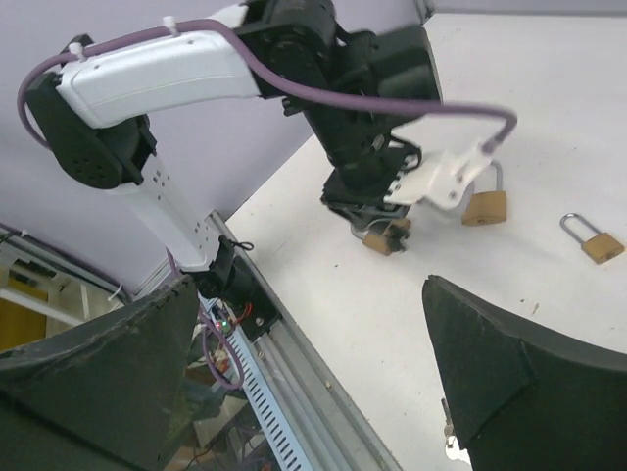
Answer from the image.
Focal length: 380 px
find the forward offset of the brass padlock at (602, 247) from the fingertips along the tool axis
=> 178 mm
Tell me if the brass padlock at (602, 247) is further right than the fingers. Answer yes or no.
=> yes
